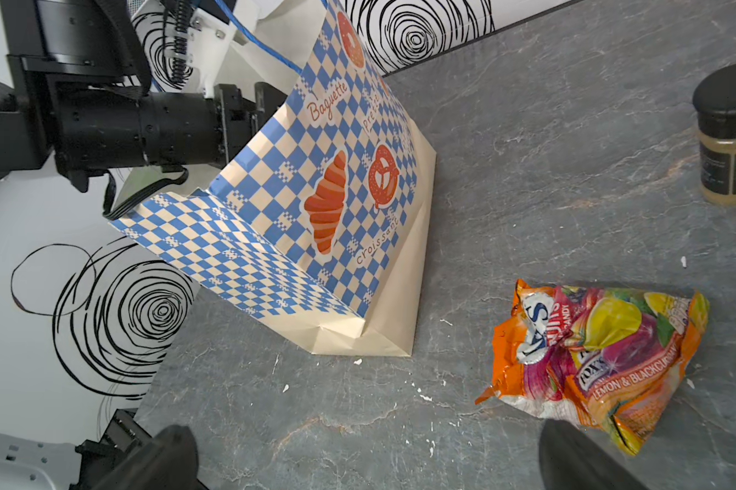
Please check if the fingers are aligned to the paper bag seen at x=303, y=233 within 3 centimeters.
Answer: No.
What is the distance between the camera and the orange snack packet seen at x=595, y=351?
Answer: Around 25.2 centimeters.
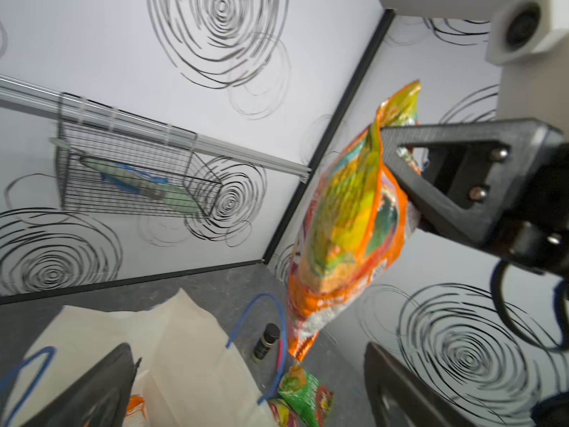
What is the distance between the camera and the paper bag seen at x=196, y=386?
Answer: Around 35.3 centimeters.
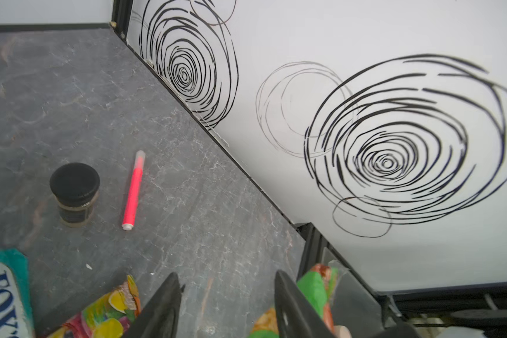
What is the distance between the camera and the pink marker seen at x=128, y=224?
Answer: Around 29.2 centimeters.
